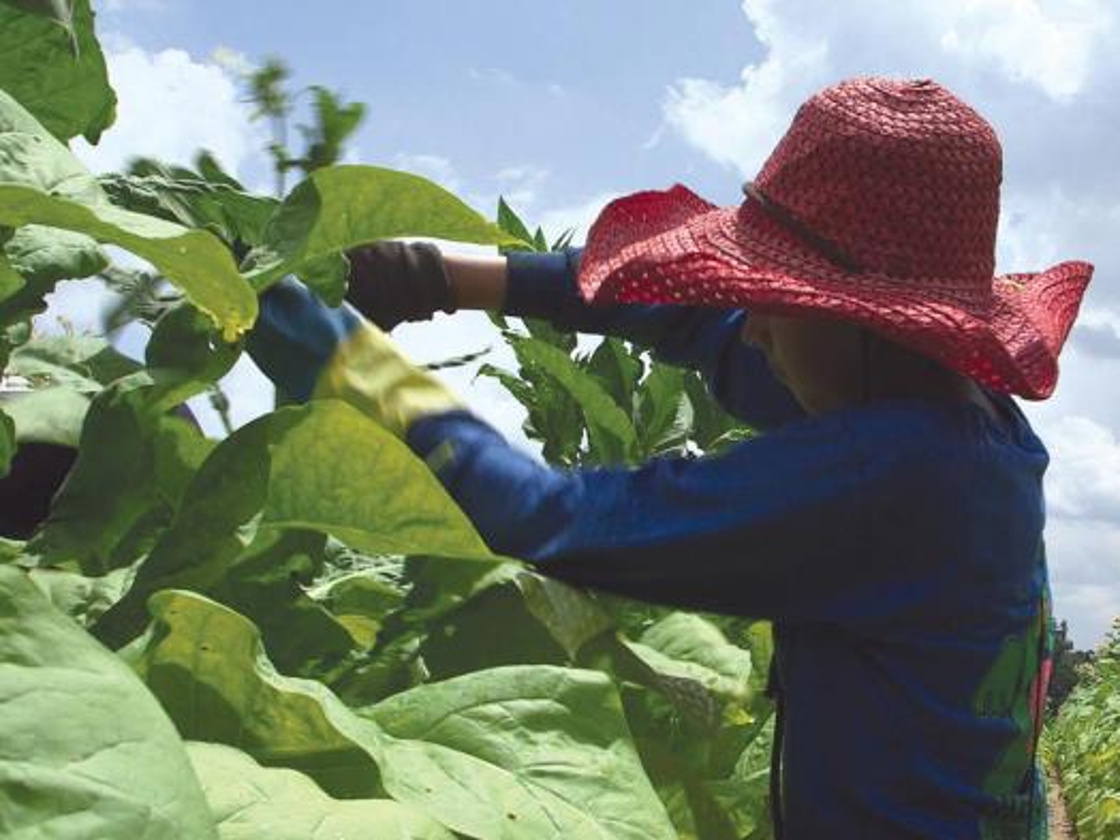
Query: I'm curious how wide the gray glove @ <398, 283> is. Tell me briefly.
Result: I'd say 0.3 feet.
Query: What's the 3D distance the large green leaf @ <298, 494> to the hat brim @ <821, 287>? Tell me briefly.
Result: 1.7 feet
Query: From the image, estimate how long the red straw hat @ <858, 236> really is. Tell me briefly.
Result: Approximately 1.3 feet.
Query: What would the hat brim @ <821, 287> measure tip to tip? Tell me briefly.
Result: It's about 1.3 feet long.
